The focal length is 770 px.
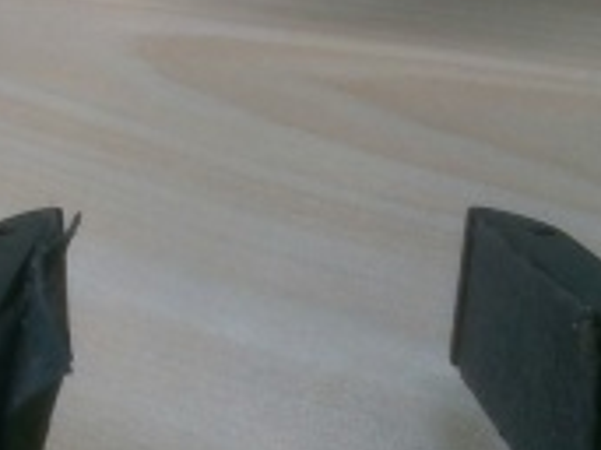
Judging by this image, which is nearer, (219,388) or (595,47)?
(219,388)

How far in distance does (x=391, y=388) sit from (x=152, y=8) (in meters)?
0.110

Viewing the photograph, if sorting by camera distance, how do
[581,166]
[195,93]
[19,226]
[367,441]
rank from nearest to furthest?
[19,226]
[367,441]
[581,166]
[195,93]

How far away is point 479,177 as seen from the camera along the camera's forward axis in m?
0.148

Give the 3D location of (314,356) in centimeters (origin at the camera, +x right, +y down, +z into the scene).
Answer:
(0.2, 2.2, 13.3)

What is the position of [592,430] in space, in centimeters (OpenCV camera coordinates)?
(2.7, 1.9, 7.6)

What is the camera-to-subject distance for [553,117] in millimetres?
153

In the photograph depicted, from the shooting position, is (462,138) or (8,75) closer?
(462,138)

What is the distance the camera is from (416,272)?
13.9cm

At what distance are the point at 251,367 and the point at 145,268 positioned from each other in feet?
0.097

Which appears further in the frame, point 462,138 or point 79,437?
point 462,138

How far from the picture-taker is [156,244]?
0.148 m

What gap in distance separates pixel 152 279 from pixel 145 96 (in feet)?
0.155

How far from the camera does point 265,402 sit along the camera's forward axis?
129 mm

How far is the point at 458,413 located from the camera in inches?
4.93

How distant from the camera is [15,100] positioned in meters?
0.174

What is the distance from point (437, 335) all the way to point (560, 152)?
44mm

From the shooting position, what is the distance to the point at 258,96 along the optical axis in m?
0.165

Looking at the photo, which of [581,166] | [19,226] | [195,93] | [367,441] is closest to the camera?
[19,226]

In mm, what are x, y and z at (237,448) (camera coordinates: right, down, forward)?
(-11, 37, 126)

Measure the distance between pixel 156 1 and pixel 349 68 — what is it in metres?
0.054

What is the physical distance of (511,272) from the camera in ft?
0.296

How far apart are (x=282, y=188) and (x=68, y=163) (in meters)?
0.048
